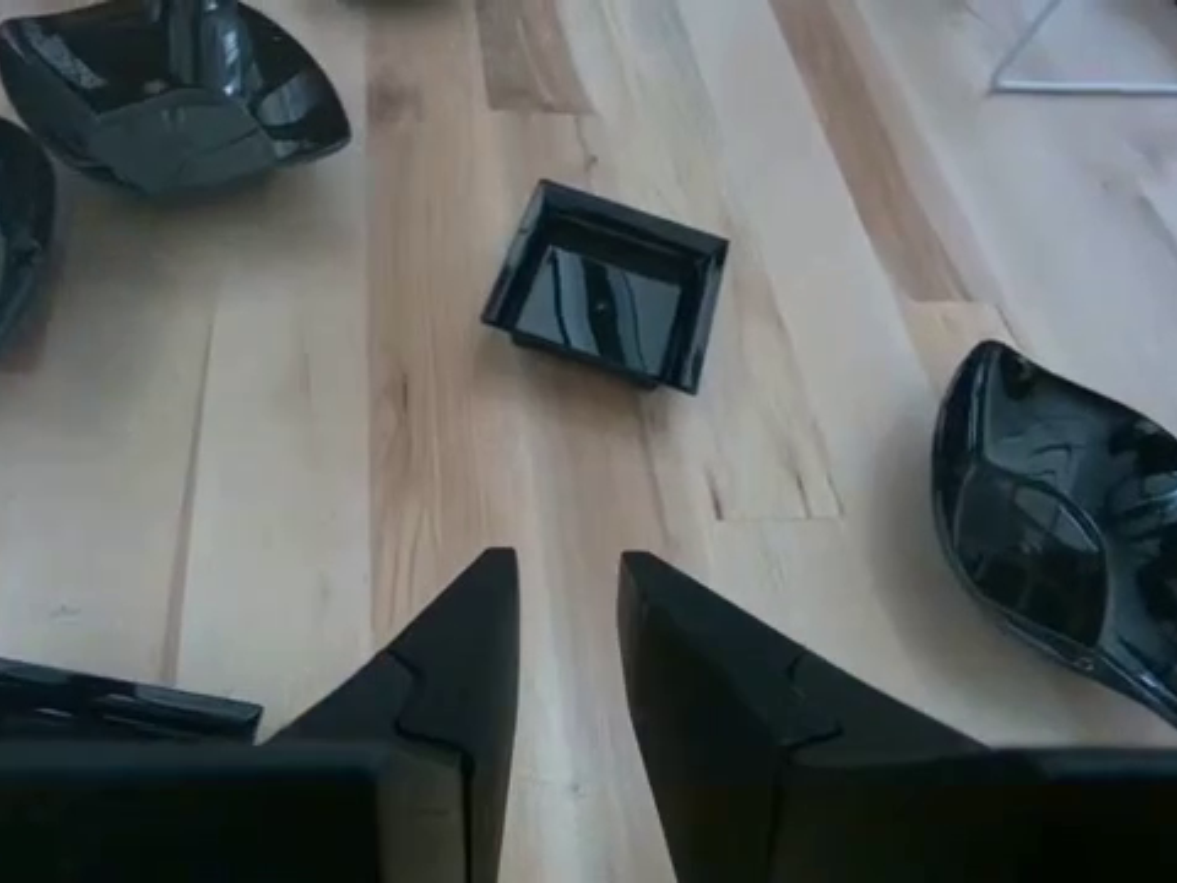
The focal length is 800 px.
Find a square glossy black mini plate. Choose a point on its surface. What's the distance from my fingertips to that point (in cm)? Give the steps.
Where the fingertips would meet: pixel (572, 580), depth ~ 10.9 cm
Square glossy black mini plate: pixel (609, 278), depth ~ 24.7 cm
Ahead = object depth - fingertip depth = 24.7 - 10.9 = 13.8 cm
Right of the fingertips ~ 2.5 cm
Down from the fingertips ~ -7.0 cm
Distance = sqrt(ahead**2 + right**2 + down**2) = sqrt(13.8**2 + 2.5**2 + (-7.0)**2) = 15.7 cm
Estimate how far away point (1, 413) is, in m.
0.204
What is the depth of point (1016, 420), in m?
0.222
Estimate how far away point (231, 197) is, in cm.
25.1
